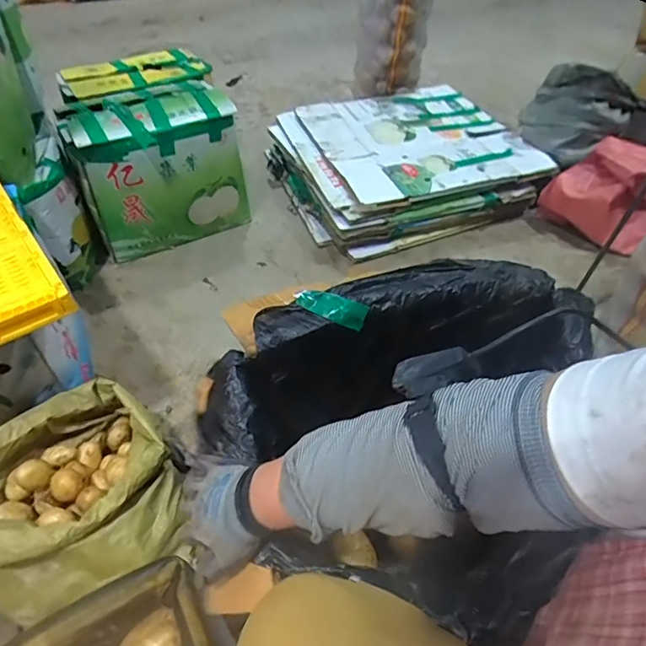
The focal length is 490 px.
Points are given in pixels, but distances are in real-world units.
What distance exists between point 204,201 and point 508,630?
1291mm

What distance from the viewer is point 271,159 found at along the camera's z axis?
1.81 m

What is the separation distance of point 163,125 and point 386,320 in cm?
93.2

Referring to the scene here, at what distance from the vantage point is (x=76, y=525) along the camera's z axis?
681mm

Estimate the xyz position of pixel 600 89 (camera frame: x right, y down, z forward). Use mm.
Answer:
(909, -765, 1593)

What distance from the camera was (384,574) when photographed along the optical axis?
65.3 centimetres

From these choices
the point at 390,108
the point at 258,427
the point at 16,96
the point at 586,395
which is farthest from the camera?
the point at 390,108

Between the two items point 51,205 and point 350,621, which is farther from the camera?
point 51,205

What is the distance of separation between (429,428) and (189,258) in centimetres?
124.5

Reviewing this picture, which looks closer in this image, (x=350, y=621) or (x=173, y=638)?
(x=350, y=621)

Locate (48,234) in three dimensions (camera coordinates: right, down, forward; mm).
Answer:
(-687, -221, 1216)

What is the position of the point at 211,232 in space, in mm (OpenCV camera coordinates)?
(-354, -288, 1541)

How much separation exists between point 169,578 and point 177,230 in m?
1.07

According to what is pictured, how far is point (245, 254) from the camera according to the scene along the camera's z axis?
1.50m

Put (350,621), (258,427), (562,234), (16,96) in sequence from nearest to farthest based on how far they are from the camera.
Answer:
(350,621), (258,427), (16,96), (562,234)

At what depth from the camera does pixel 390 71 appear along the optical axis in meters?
2.01

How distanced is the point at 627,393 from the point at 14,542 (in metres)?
0.74

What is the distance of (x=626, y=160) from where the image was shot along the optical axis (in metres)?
1.40

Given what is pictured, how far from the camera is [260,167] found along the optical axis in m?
2.14

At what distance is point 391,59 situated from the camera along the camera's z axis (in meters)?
1.96

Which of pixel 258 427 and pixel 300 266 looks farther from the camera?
pixel 300 266

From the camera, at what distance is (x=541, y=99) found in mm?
1641

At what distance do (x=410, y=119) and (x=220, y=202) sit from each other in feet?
2.47
